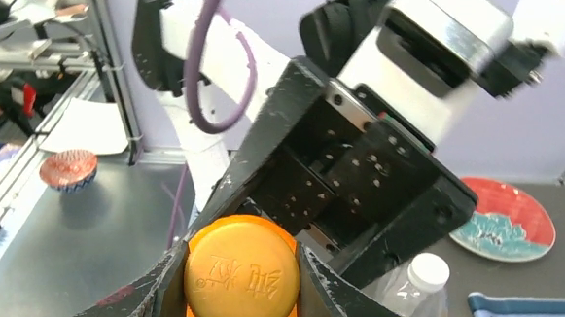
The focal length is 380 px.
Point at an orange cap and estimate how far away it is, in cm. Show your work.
Position in the image: (241, 271)
Edges: (185, 278), (299, 278)
Apparent size = 299 - 185 = 114 px
Physical size: about 3.7 cm
Depth = focal length * physical size / apparent size = 380 * 3.7 / 114 = 12.3 cm
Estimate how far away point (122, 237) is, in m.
0.737
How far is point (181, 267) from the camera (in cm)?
12.3
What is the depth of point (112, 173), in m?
0.866
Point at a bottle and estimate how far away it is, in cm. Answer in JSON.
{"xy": [412, 291], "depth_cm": 42.3}
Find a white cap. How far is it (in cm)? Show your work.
Position in the image: (427, 271)
Edges: (420, 289), (436, 255)
Apparent size = sqrt((436 - 420)^2 + (289 - 255)^2) = 38 px
Physical size: about 4.3 cm
Depth = focal length * physical size / apparent size = 380 * 4.3 / 38 = 43.0 cm
